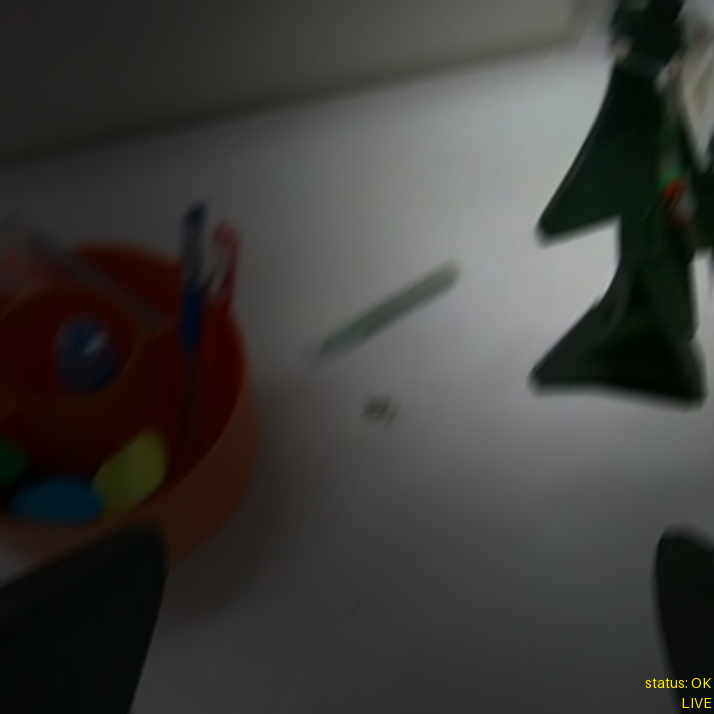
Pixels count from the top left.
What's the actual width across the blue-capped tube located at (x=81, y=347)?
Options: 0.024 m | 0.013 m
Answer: 0.024 m
